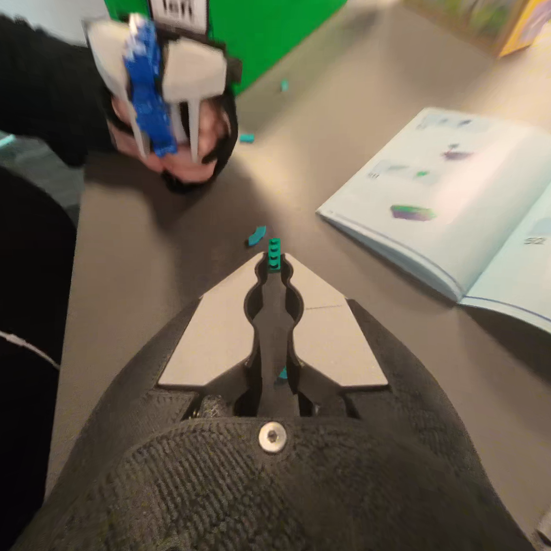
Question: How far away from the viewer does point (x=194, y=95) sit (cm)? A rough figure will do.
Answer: Somewhere near 11 cm.

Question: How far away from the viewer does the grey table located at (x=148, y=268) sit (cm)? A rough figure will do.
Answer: Somewhere near 21 cm.

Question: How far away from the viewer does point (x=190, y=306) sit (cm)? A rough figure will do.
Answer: Somewhere near 9 cm.

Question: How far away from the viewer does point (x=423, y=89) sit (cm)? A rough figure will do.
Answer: Somewhere near 26 cm.

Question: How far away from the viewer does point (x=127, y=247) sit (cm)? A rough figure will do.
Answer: Somewhere near 22 cm.

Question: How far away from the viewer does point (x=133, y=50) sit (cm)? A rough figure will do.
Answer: Somewhere near 8 cm.

